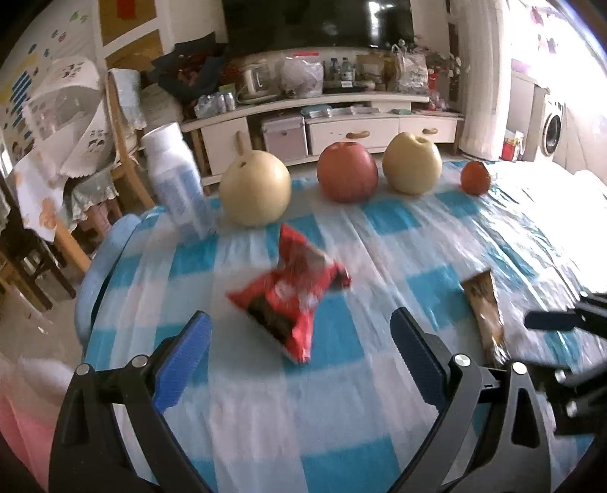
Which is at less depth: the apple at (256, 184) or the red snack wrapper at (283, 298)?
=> the red snack wrapper
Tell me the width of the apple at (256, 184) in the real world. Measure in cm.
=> 7.9 centimetres
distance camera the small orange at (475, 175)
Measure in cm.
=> 24.5 centimetres
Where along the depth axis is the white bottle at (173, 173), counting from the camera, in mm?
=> 187 millimetres
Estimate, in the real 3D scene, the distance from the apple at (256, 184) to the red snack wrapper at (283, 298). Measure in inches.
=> 4.8 inches
